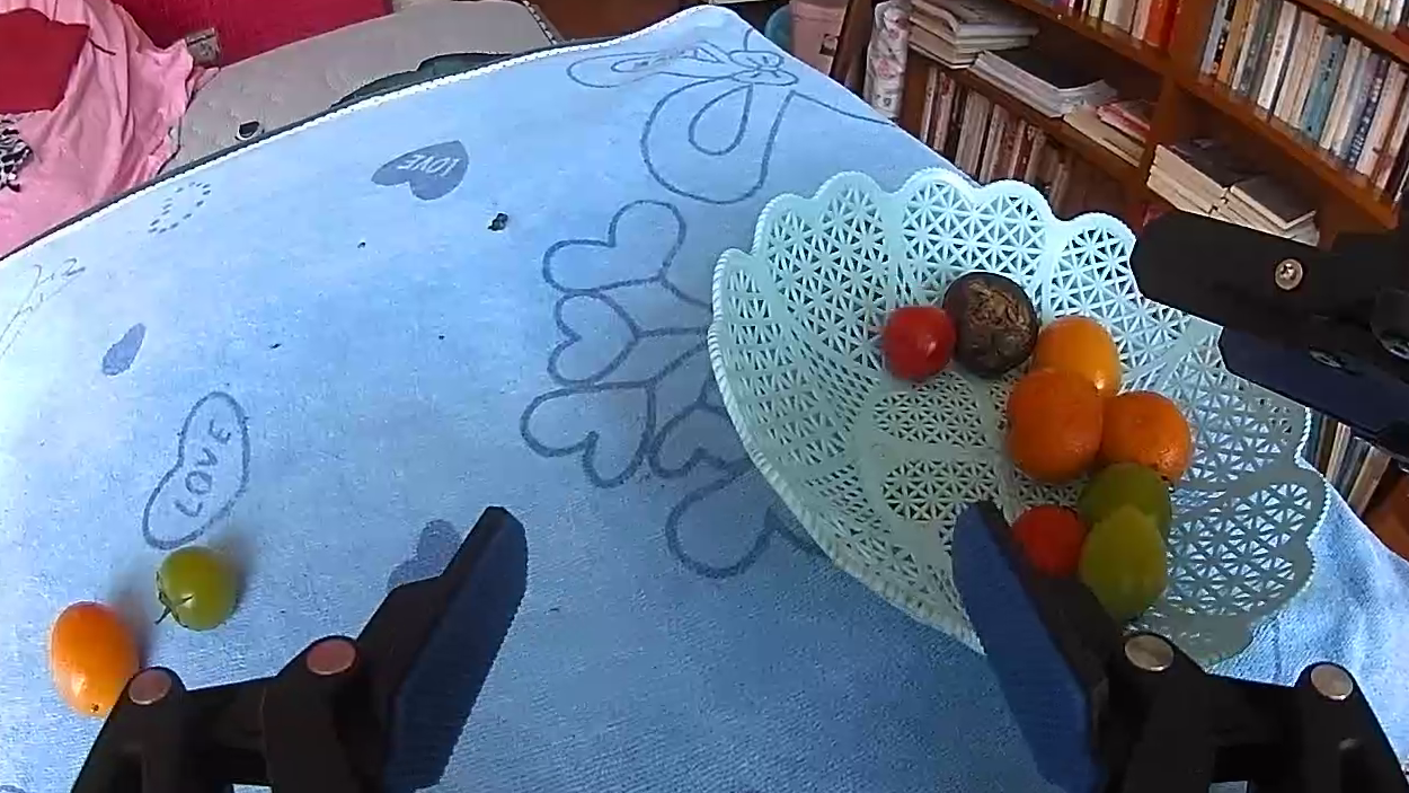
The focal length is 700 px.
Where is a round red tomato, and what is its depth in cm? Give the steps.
Location: (915, 338)
Edge pixels: (918, 305), (918, 382)
Size in pixels = 382 - 305 = 77 px
Physical size ~ 2.9 cm
Depth = focal length * physical size / size in pixels = 700 * 2.9 / 77 = 26.4 cm
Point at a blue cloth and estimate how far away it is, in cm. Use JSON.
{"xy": [349, 283], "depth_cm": 30.7}
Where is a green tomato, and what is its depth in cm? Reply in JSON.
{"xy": [197, 586], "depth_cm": 16.5}
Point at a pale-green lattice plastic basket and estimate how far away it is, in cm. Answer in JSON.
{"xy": [814, 283], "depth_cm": 25.4}
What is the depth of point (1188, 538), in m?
0.190
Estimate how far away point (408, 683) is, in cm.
6.8
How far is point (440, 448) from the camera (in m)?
0.239
